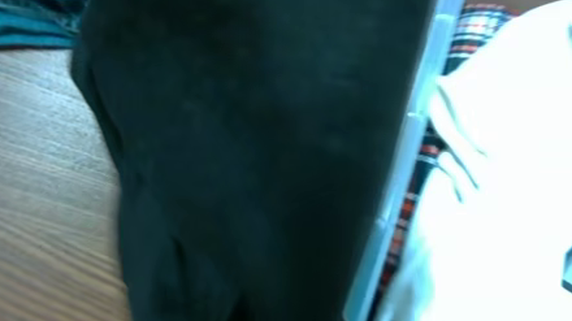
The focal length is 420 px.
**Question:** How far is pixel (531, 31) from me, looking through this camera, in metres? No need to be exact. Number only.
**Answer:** 0.22

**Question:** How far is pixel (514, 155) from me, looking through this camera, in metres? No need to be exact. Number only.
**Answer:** 0.22

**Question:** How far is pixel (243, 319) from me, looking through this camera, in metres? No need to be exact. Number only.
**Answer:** 0.08

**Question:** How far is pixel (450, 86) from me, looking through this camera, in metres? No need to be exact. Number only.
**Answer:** 0.23

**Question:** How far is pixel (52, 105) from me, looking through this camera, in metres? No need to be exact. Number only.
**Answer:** 0.29

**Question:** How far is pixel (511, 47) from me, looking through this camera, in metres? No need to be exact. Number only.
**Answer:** 0.22

